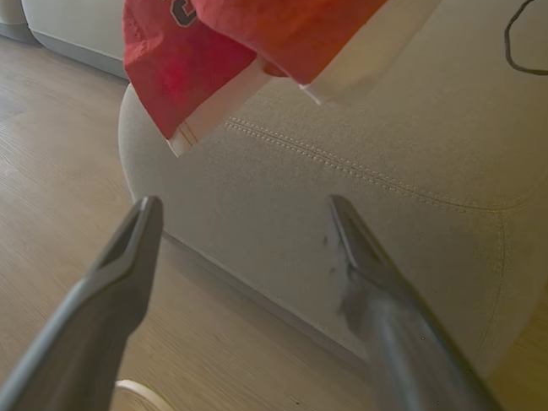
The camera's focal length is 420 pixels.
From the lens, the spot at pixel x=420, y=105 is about 43.9 cm away.
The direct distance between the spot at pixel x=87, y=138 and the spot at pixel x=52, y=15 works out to 55.6 cm.
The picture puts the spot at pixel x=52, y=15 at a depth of 125.2 cm.
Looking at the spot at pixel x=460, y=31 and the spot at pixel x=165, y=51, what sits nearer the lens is the spot at pixel x=165, y=51.
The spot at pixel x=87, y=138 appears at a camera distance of 103.0 cm.
